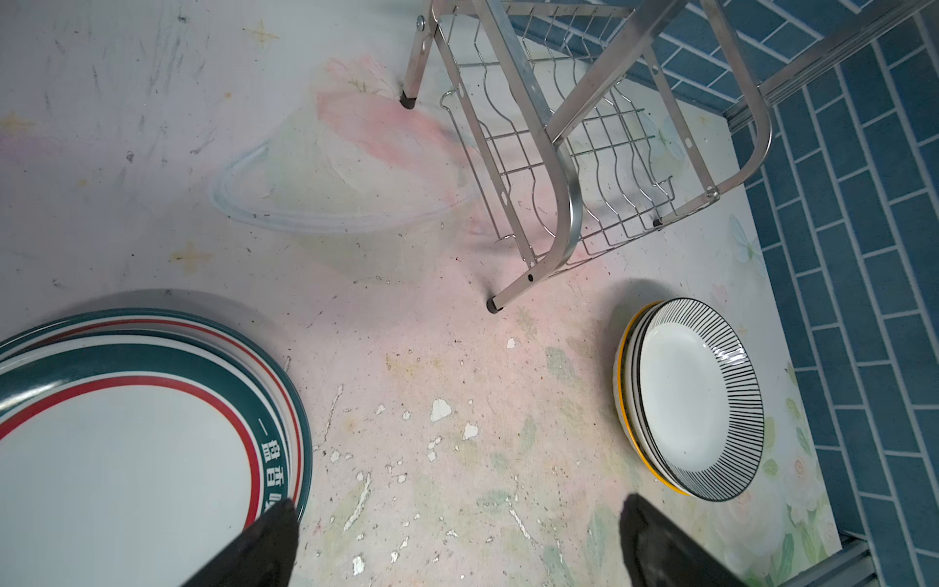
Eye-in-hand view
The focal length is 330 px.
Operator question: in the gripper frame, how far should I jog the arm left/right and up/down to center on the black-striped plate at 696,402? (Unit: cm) right by 28.7 and down by 17.9
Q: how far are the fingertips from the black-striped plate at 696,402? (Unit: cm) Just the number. 41.8
